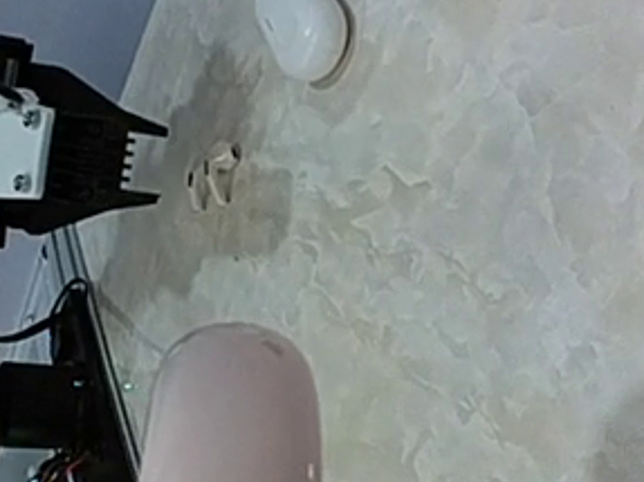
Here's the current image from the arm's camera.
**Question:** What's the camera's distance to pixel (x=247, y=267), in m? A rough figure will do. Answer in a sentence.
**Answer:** Measured from the camera, pixel (x=247, y=267) is 0.37 m away.

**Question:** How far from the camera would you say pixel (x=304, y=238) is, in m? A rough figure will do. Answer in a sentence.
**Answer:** Looking through the camera, pixel (x=304, y=238) is about 0.33 m away.

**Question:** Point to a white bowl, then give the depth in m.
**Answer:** I can't see the white bowl here.

